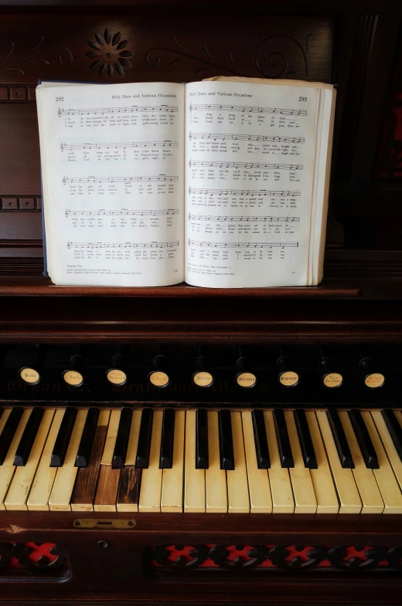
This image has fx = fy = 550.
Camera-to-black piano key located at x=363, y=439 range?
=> around 64.3cm
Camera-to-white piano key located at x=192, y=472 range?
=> around 62.5cm
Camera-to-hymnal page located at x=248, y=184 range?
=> around 55.1cm
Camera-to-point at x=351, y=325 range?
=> around 62.9cm
